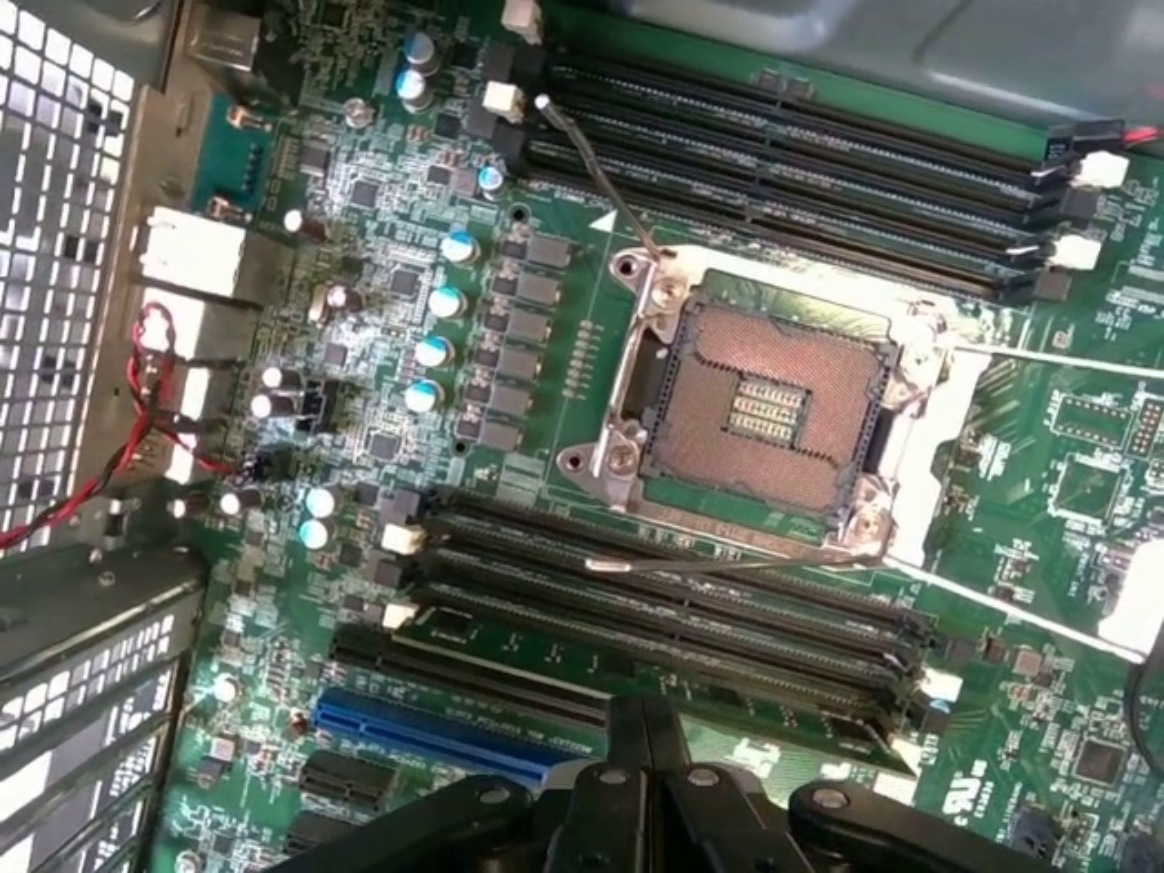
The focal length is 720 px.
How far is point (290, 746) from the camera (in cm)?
21.5
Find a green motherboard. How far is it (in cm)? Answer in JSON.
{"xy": [1052, 468], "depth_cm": 19.8}
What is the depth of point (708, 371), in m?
0.20
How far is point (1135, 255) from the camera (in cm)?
19.1
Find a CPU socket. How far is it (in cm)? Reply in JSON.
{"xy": [777, 391], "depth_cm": 19.8}
